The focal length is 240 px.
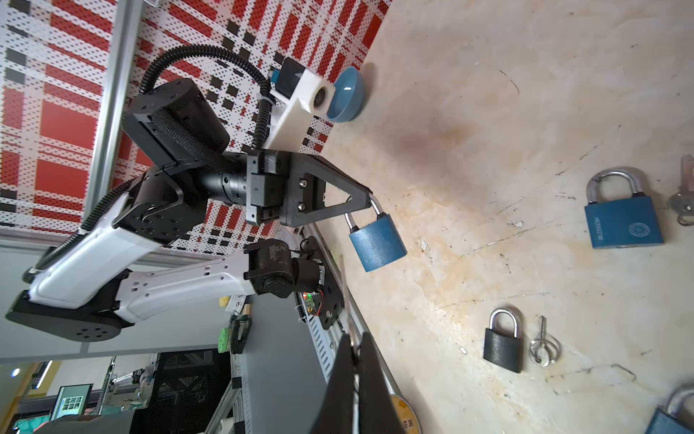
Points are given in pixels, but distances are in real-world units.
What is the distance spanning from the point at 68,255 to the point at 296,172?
11.78 inches

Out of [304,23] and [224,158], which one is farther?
[304,23]

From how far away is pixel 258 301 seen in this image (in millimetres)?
749

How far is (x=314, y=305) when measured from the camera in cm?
49.7

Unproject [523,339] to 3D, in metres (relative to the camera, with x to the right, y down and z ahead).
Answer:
(0.163, 0.113, 0.231)

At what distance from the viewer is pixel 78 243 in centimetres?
28.3

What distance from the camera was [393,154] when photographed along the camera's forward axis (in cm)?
42.9

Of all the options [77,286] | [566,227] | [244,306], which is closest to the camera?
[566,227]

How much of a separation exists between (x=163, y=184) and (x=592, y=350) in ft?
1.396

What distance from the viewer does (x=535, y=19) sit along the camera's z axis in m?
0.289

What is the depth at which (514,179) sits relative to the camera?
26.8 cm

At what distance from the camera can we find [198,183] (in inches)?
10.77

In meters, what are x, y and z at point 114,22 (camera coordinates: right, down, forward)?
(-0.409, -0.305, 0.418)

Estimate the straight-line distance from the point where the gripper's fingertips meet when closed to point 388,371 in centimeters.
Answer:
29.7

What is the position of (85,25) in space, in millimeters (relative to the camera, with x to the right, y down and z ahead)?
(-467, -305, 424)

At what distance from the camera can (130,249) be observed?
0.949 ft

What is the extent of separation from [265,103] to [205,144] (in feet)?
0.222

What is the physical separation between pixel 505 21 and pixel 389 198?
10.63 inches

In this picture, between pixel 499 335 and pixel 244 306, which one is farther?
pixel 244 306

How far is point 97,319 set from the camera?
346mm

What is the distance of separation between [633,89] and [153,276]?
0.637 metres

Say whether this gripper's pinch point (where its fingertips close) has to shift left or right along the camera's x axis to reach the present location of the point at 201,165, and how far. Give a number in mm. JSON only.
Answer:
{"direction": "left", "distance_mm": 148}

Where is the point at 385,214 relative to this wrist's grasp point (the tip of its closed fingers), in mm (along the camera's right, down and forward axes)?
(32, -49, 129)

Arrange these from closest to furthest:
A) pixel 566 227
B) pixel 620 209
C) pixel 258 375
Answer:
pixel 620 209 → pixel 566 227 → pixel 258 375

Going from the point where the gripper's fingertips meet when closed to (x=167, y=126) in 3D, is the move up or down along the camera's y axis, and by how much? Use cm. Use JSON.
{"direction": "up", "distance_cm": 11.8}

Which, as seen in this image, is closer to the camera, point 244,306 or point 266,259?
point 266,259

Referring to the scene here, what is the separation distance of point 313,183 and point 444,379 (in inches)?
10.05
